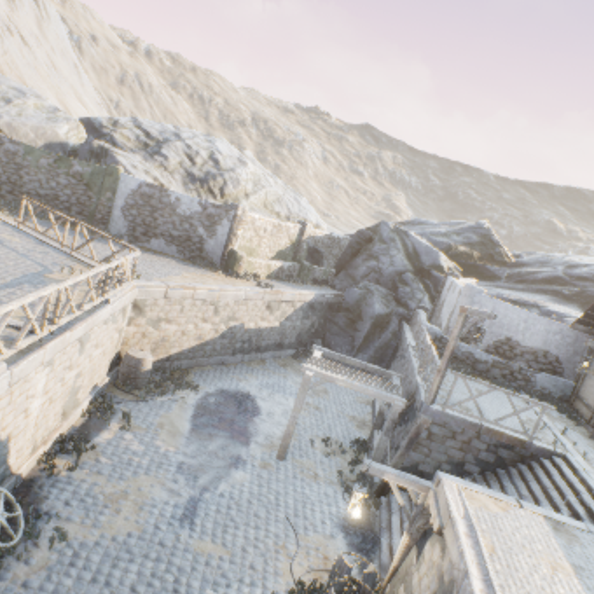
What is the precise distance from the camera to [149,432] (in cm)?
1613

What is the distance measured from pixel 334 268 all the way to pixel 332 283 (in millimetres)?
1765

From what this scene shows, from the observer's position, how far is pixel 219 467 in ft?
50.6

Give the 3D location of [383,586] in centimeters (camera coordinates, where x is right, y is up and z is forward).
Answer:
(183, -616, 1156)

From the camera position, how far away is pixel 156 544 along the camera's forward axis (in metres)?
11.5

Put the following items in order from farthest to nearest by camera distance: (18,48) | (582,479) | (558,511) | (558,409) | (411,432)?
1. (18,48)
2. (558,409)
3. (411,432)
4. (582,479)
5. (558,511)

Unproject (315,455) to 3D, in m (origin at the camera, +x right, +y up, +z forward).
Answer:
(0.60, -5.24, 18.11)

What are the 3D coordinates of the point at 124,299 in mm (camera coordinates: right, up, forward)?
(-5270, -129, 17093)

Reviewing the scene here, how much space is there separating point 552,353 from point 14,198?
80.7 feet

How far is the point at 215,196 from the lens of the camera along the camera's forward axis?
3364 centimetres

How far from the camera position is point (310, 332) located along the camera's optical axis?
2985 cm

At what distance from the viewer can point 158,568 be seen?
425 inches

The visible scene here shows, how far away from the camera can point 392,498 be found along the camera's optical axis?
52.5 feet

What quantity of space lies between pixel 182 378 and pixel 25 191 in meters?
13.2

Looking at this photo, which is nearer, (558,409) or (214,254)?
(558,409)

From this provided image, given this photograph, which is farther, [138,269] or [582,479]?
[138,269]

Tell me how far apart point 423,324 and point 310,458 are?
9304 millimetres

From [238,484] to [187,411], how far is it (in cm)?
426

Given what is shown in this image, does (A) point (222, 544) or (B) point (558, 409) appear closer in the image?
(A) point (222, 544)

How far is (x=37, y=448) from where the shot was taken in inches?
511

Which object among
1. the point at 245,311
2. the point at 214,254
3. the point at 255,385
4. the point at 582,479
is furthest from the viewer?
the point at 214,254

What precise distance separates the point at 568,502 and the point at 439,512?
4826mm

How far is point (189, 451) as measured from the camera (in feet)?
51.7
